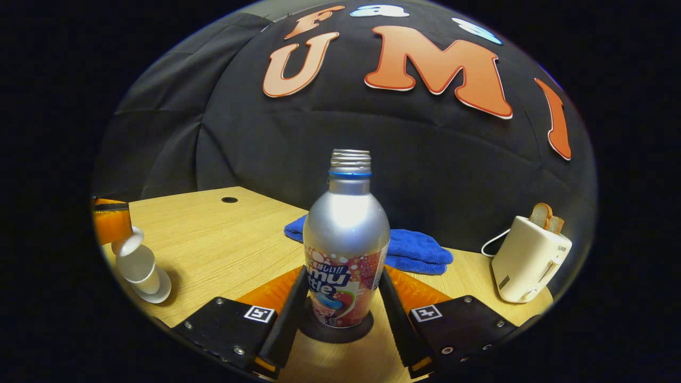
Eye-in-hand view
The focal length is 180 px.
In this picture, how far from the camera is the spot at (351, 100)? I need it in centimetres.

roughly 33.3 centimetres

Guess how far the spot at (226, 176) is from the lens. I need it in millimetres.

roughly 597 millimetres

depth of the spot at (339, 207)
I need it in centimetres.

roughly 9.9 centimetres

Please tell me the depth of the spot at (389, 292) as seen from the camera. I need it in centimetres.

roughly 9.9 centimetres

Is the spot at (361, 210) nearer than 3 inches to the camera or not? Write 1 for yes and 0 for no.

0

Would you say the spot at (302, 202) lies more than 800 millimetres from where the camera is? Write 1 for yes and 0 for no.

0

